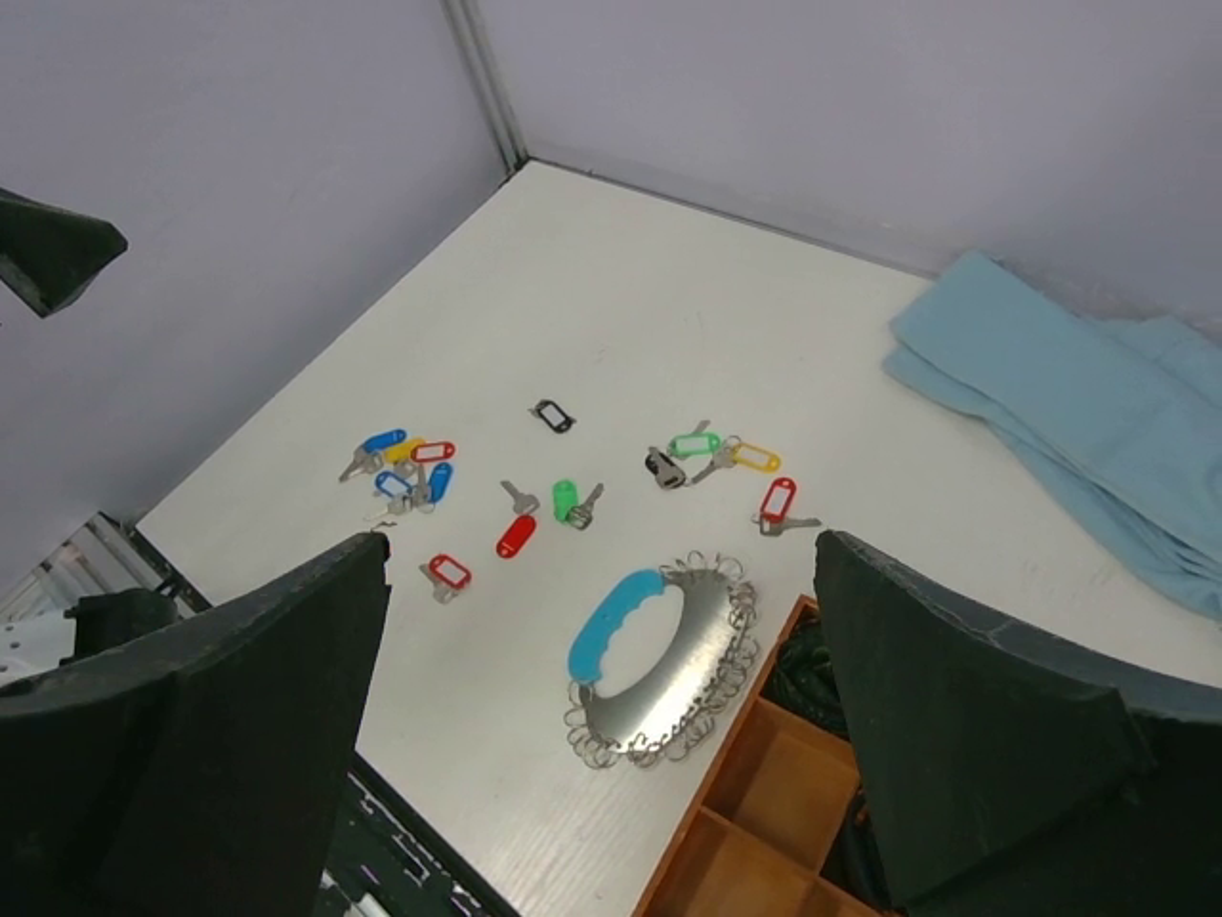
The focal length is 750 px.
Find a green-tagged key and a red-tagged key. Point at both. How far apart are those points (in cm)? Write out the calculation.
Green-tagged key: pixel (566, 497), depth ≈ 72.2 cm
Red-tagged key: pixel (524, 526), depth ≈ 71.3 cm
Offset in the image plane ≈ 4.8 cm
Depth offset = 72.2 − 71.3 = 0.9 cm
Distance = √(offset in the image plane² + depth offset²) = √(4.8² + 0.9²) = 4.9 cm
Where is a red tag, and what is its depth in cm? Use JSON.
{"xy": [443, 564], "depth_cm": 70.9}
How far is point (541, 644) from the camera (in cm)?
64.2
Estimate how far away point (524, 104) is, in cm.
101.3
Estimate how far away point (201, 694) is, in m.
0.080
